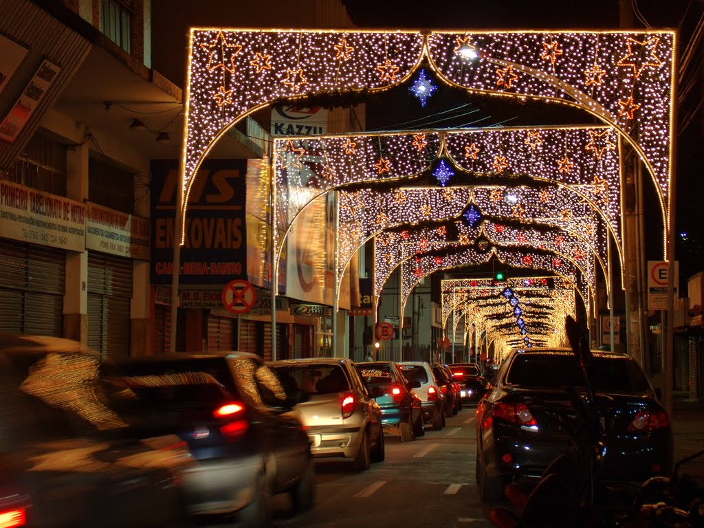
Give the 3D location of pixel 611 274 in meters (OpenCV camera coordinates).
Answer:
(7.84, 0.32, 32.75)

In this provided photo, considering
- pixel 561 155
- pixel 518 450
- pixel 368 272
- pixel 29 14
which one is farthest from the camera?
pixel 368 272

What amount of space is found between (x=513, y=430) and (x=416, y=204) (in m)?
25.2

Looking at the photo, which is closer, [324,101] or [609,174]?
[324,101]

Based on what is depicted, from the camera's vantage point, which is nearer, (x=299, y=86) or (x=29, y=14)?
(x=29, y=14)

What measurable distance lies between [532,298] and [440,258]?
27698mm

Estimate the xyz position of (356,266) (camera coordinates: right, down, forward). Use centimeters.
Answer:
(20, 11, 4894)

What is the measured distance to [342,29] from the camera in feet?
58.6

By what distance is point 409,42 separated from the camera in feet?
59.2

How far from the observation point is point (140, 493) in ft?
20.3

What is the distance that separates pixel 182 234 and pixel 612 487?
12.5 m

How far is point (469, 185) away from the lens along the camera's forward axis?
32.1 meters

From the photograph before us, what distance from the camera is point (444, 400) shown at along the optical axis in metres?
29.6

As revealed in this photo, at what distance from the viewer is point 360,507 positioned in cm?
1133

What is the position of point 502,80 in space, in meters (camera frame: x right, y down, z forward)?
(2.54, -3.10, 18.30)

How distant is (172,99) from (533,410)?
1309 cm

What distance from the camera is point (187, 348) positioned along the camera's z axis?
1163 inches

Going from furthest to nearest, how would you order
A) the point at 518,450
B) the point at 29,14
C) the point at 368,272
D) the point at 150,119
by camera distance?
the point at 368,272, the point at 150,119, the point at 29,14, the point at 518,450

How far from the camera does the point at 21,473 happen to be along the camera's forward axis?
15.8ft

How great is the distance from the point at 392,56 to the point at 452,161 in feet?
30.3

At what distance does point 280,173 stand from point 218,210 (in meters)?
3.89

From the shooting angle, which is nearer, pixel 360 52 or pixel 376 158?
pixel 360 52

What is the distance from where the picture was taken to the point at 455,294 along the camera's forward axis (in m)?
70.6
